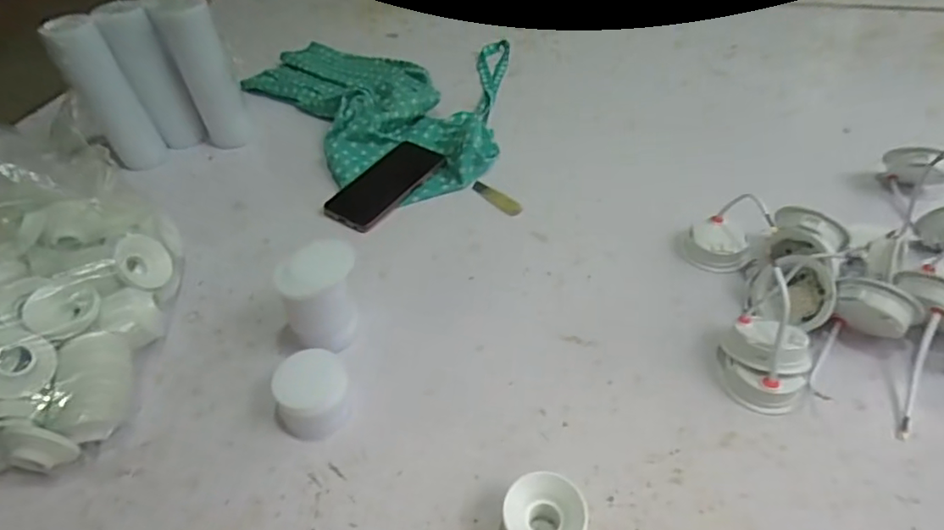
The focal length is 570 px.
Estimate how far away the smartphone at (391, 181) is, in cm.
73.6
